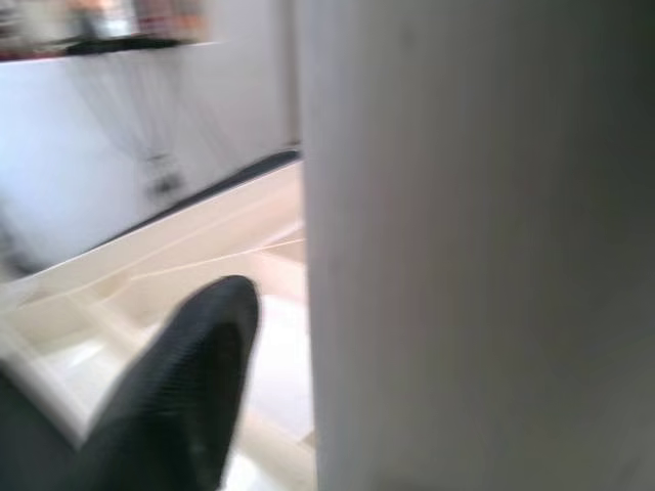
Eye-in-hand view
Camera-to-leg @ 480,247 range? Around 3.6 cm.
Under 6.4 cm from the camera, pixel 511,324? Yep.
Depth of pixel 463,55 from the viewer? Around 3.2 cm.
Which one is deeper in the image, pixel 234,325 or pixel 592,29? Pixel 234,325.
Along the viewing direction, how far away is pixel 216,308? Around 7.5 cm.
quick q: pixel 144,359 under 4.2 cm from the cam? Nope.
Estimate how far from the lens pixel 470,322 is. Around 3.9 cm.
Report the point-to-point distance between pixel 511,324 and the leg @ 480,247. Around 0.8 cm.
